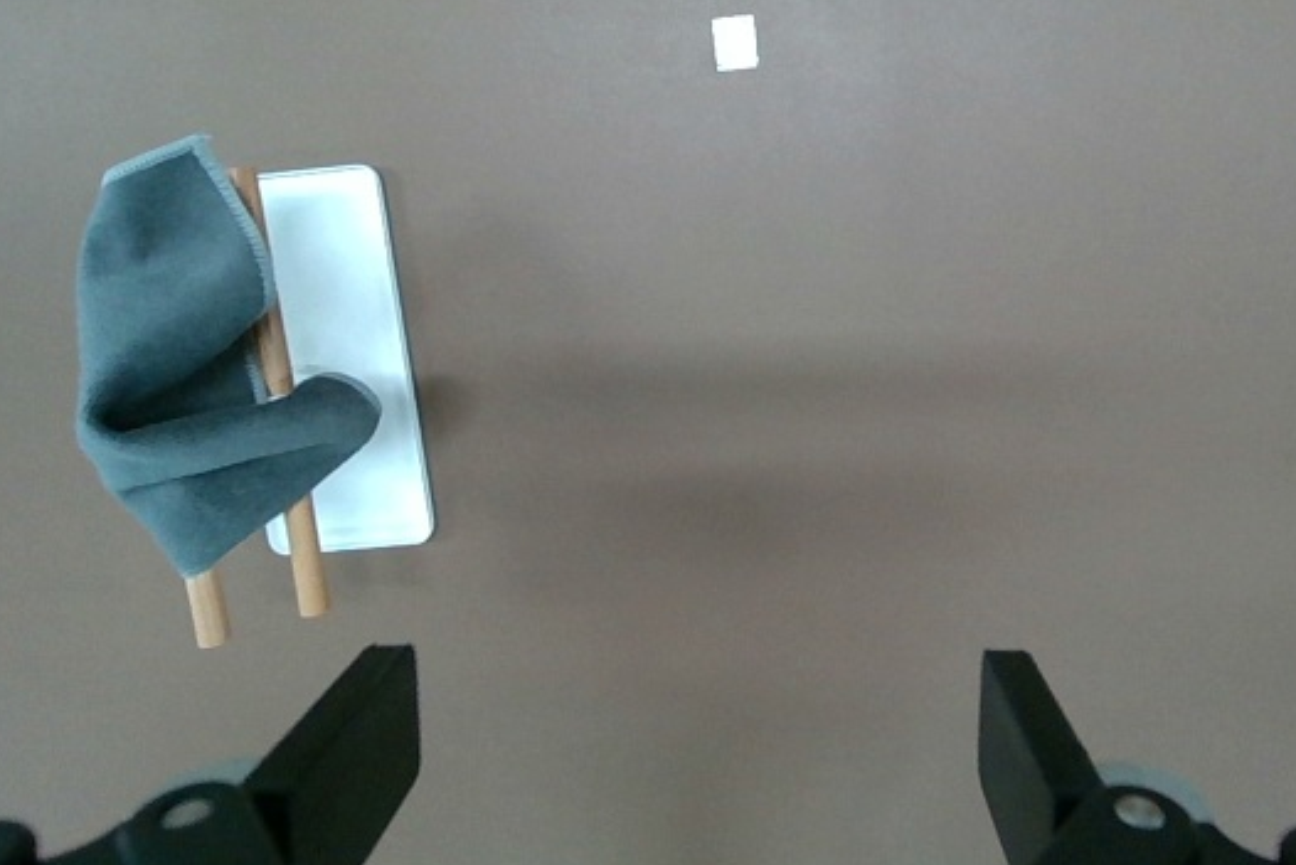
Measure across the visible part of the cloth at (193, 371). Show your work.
Physical span ~ 16.9 cm
Endpoints: (91, 214), (284, 509)
Span in the image = sqrt((284 - 91)**2 + (509 - 214)**2) = 353 px
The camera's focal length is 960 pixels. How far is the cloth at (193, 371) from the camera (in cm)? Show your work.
Depth = focal length * physical span / span in the image = 960 * 16.9 / 353 = 46.0 cm
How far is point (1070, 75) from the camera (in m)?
0.56
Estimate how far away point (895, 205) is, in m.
0.57
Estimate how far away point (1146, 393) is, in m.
0.58
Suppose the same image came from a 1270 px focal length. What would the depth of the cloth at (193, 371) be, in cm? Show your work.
Depth = focal length * physical span / span in the image = 1270 * 16.9 / 353 = 60.8 cm
